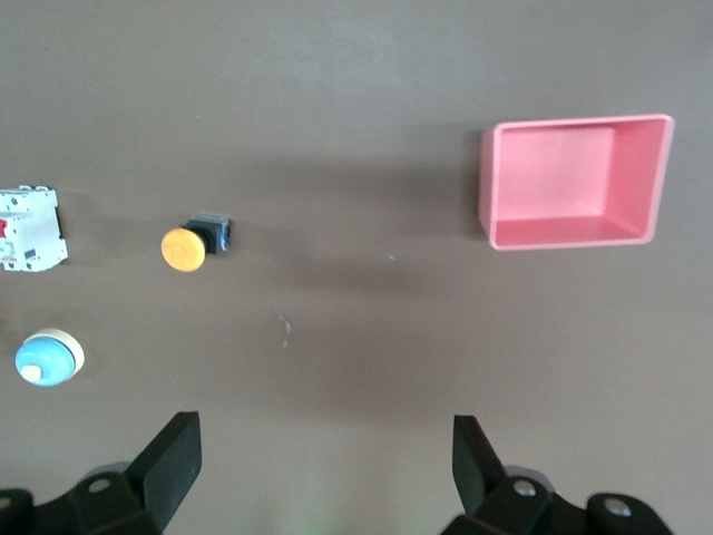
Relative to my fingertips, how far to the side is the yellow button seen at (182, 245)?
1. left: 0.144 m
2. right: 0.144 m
1
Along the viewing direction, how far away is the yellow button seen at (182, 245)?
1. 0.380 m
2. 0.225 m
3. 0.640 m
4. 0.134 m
1
